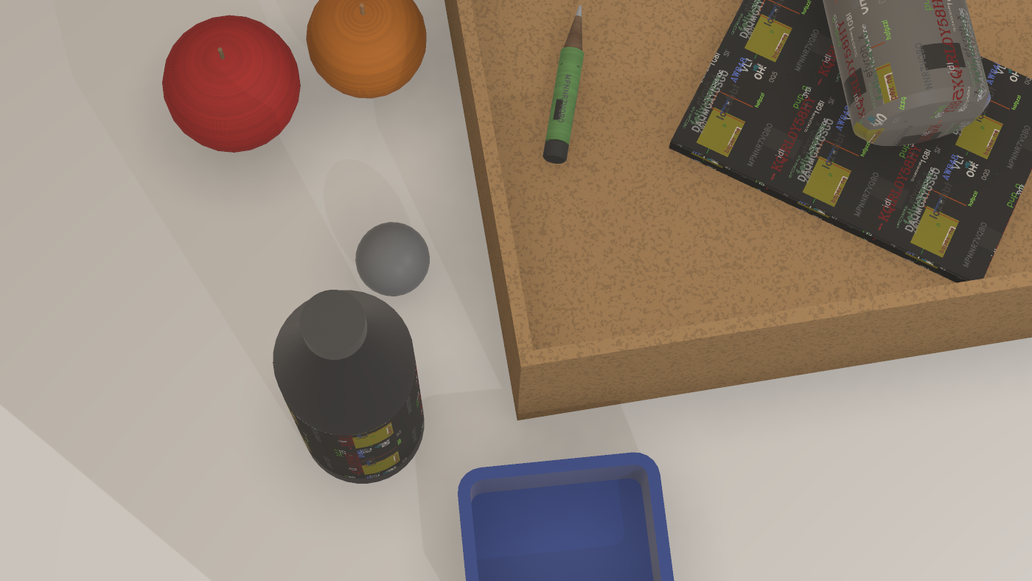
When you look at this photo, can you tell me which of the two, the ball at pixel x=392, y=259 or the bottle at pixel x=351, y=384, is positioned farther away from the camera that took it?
It would be the ball.
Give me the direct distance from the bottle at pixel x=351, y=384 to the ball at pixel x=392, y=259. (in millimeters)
That's roughly 168mm.
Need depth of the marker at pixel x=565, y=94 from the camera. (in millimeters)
It's about 1039mm away.
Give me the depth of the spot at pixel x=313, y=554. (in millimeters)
The camera is 972mm from the spot at pixel x=313, y=554.
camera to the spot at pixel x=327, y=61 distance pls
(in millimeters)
Looks like 1009mm.
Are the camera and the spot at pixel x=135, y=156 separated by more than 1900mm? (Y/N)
N
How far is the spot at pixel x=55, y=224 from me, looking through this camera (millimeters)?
The camera is 1028mm from the spot at pixel x=55, y=224.
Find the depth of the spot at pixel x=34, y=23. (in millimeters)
I'd say 1067mm.
